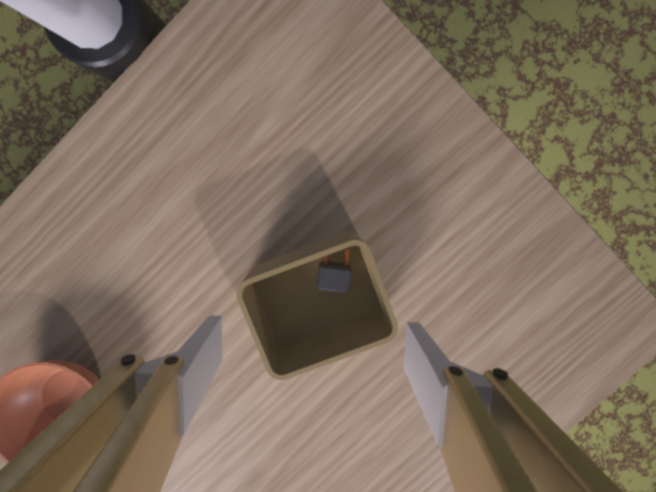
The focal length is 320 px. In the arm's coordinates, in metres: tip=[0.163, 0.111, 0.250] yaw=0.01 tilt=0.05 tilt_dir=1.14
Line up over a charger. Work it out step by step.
Charger: pixel (334, 274)
Going straight down, the gripper lands at: (311, 258)
Error right in the picture ≈ 0.022 m
Error up in the picture ≈ -0.010 m
Picture right, in the arm's axes = (cos(yaw), sin(yaw)) = (cos(0.01), sin(0.01)) = (1.000, 0.010)
Picture up, in the arm's axes = (-sin(yaw), cos(yaw)) = (-0.010, 1.000)
Move = error right × picture right + error up × picture up = 0.022 × (1.000, 0.010) + (-0.010) × (-0.010, 1.000) = (0.022, -0.010) m
Goal = tip + move = (0.163, 0.111) + (0.022, -0.010) = (0.185, 0.101) m
Length of the move = √(0.022² + (-0.010)²) = 0.024 m
Lined up to begin with (within 0.02 m)? 0.024 ≥ 0.02, so no
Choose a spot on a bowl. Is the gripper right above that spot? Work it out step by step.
Bowl: pixel (30, 402)
Going straight down, the gripper lands at: (311, 258)
Error right in the picture ≈ -0.286 m
Error up in the picture ≈ -0.157 m
Picture right, in the arm's axes = (cos(yaw), sin(yaw)) = (cos(0.01), sin(0.01)) = (1.000, 0.010)
Picture up, in the arm's axes = (-sin(yaw), cos(yaw)) = (-0.010, 1.000)
Move = error right × picture right + error up × picture up = -0.286 × (1.000, 0.010) + (-0.157) × (-0.010, 1.000) = (-0.284, -0.160) m
Goal = tip + move = (0.163, 0.111) + (-0.284, -0.160) = (-0.121, -0.049) m
Length of the move = √((-0.284)² + (-0.160)²) = 0.326 m
Lined up (within 0.02 m)? 0.326 ≥ 0.02, so no
